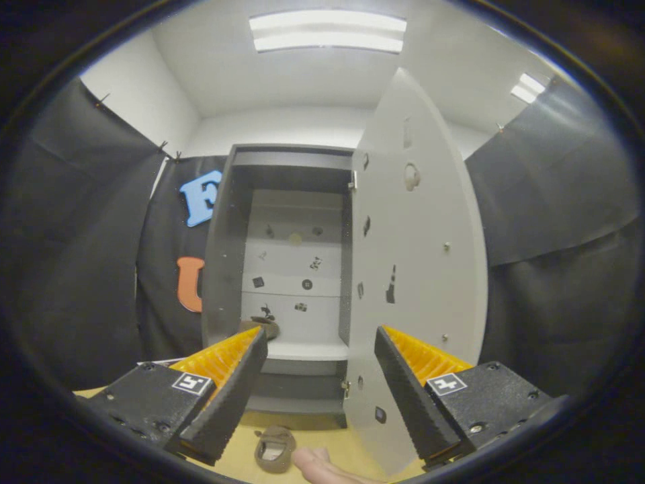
Give the depth of the grey shoe cabinet at pixel column 226, row 242 relative to the camera. (Unit: centimetres) Answer: The camera depth at the grey shoe cabinet at pixel column 226, row 242 is 56.3 centimeters.
which is deeper the spot at column 383, row 163 or the spot at column 230, row 183 Answer: Seen from the camera, of the spot at column 383, row 163 and the spot at column 230, row 183 the further one is the spot at column 230, row 183.
How far off is the spot at column 224, row 176 from whoever took this picture, in centimetres? Answer: In camera coordinates, the spot at column 224, row 176 has a depth of 51.8 centimeters.
what depth is the spot at column 373, row 267 at
(Unit: centimetres) Answer: The estimated depth of the spot at column 373, row 267 from the camera is 38.4 centimeters.
Say the depth of the spot at column 231, row 325. (Unit: centimetres) Answer: The camera sees the spot at column 231, row 325 at a depth of 58.0 centimeters.
